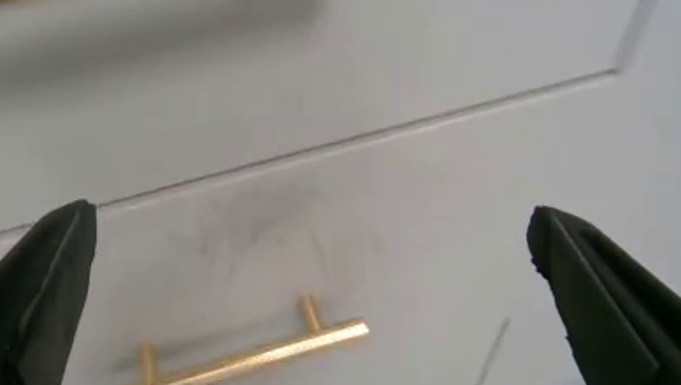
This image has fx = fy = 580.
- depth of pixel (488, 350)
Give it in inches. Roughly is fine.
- 19 in or so.
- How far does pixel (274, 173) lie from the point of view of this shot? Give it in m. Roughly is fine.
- I'd say 0.25 m.
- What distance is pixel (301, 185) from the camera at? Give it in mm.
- Depth: 264 mm.
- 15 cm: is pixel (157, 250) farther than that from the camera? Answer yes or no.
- Yes.
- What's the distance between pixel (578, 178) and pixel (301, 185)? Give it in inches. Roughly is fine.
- Around 7 in.
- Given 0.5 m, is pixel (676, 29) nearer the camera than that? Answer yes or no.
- Yes.
